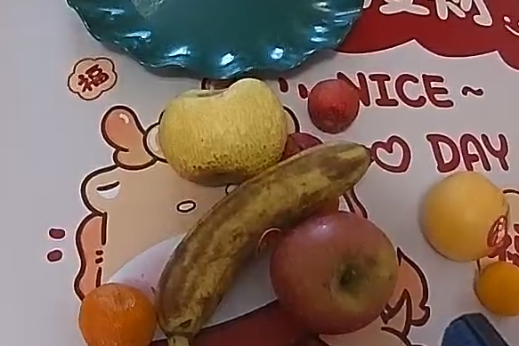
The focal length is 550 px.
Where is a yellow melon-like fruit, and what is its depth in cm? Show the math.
Position in the image: (223, 130)
Edges: (160, 148), (288, 121)
Size in the image = sqrt((288 - 160)^2 + (148 - 121)^2) = 131 px
Real size: about 7.3 cm
Depth = focal length * real size / size in the image = 550 * 7.3 / 131 = 30.6 cm
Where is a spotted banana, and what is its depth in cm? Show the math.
Position in the image: (255, 231)
Edges: (166, 338), (323, 144)
Size in the image = sqrt((323 - 166)^2 + (338 - 144)^2) = 250 px
Real size: about 13.2 cm
Depth = focal length * real size / size in the image = 550 * 13.2 / 250 = 29.0 cm
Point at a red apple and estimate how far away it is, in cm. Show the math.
Position in the image: (334, 272)
Edges: (272, 289), (397, 258)
Size in the image = sqrt((397 - 272)^2 + (289 - 258)^2) = 129 px
Real size: about 6.6 cm
Depth = focal length * real size / size in the image = 550 * 6.6 / 129 = 28.1 cm
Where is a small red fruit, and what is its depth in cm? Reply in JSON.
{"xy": [332, 103], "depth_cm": 34.6}
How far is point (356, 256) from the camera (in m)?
0.259
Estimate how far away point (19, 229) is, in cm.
32.0
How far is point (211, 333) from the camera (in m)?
0.293
